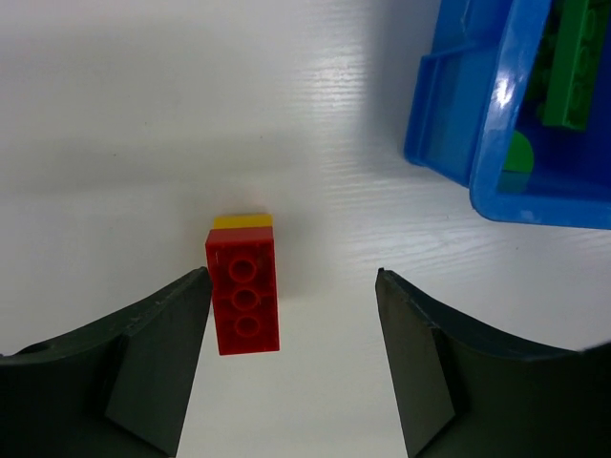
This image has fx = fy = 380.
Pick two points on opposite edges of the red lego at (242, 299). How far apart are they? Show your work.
Physical size ≈ 6.5 cm
Opposite edges: (238, 228), (246, 352)
Size in pixels = sqrt((246 - 238)^2 + (352 - 228)^2) = 124 px
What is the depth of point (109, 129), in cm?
18.8
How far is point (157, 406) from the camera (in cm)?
9.8
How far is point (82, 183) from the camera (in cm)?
19.6
